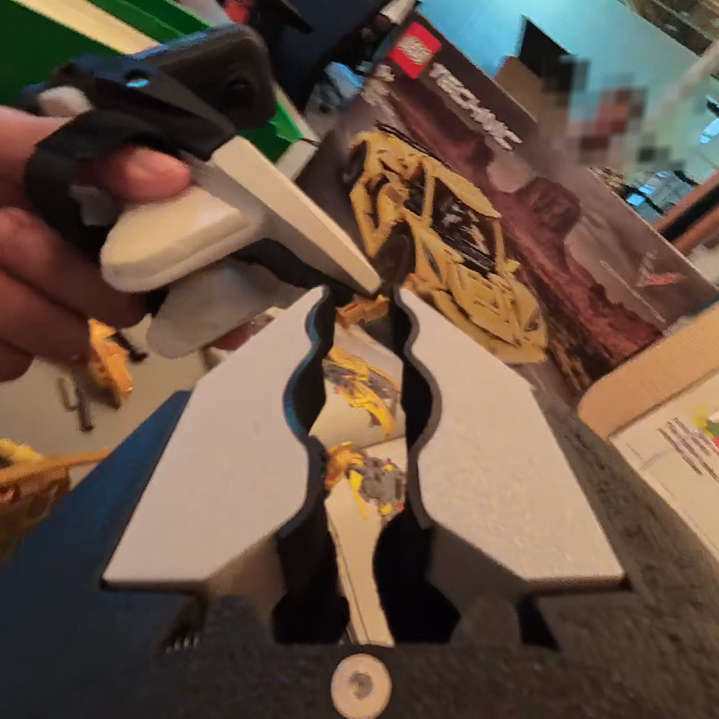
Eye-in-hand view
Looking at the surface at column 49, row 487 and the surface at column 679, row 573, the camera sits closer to the surface at column 679, row 573.
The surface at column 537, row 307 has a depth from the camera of 17.7 in.
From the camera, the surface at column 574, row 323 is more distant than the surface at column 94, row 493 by 14.1 in.
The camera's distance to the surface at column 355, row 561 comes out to 12.5 in.
